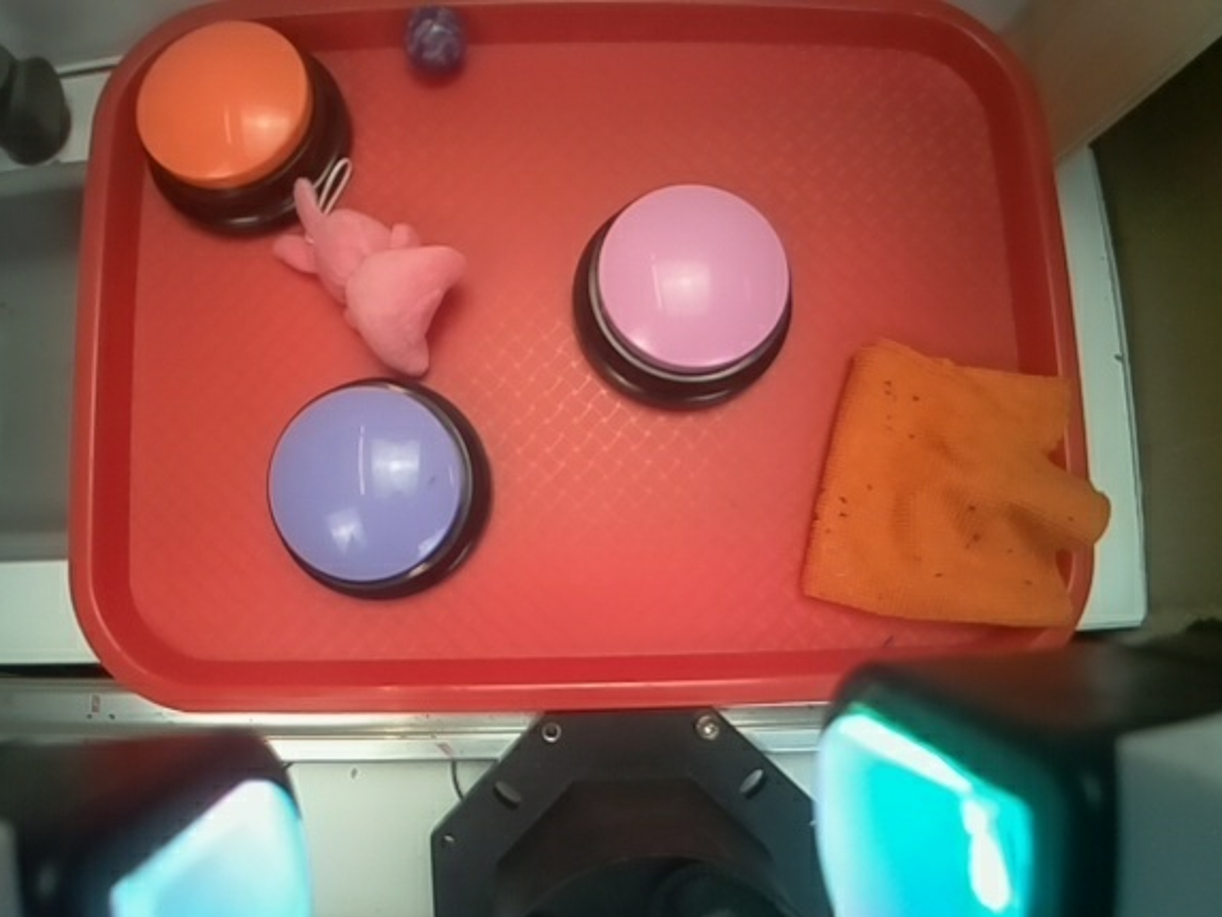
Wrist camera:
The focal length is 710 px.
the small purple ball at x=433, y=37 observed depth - 283 mm
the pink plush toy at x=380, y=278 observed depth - 257 mm
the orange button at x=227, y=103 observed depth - 264 mm
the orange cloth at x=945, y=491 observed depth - 274 mm
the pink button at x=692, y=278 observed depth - 261 mm
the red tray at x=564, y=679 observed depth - 277 mm
